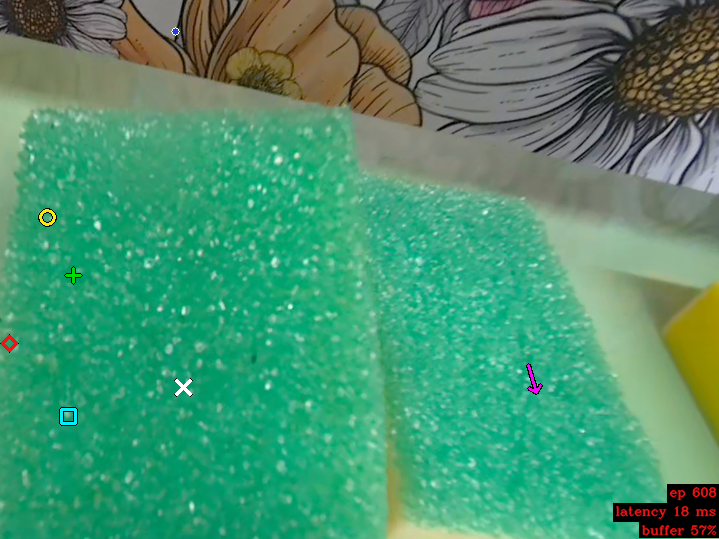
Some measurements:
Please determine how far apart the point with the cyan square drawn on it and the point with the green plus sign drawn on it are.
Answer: 0.020 meters.
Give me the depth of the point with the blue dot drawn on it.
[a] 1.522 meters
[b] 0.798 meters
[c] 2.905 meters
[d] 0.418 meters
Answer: d
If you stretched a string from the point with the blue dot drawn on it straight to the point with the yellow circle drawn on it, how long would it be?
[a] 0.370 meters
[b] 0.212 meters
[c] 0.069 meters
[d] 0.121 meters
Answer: a
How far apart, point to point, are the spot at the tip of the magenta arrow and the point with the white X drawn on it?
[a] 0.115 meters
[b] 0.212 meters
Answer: a
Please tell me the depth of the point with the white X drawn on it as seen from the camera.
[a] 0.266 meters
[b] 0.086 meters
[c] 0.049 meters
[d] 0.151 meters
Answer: b
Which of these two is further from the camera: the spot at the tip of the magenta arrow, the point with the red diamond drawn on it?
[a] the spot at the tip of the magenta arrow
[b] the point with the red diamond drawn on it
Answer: a
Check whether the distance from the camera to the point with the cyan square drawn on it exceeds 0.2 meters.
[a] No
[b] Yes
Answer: a
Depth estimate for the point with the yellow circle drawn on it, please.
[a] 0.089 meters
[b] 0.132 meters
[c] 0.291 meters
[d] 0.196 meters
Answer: a
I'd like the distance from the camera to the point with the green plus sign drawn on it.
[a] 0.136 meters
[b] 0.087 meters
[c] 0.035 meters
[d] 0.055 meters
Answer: b
